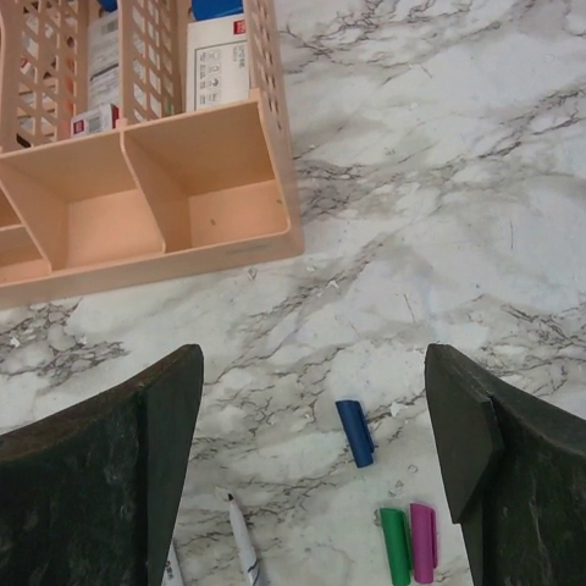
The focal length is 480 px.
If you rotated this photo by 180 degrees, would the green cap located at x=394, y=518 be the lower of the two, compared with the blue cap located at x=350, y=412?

No.

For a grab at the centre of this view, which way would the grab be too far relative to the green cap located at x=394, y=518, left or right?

Left.

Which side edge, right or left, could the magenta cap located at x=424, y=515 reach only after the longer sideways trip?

Left.

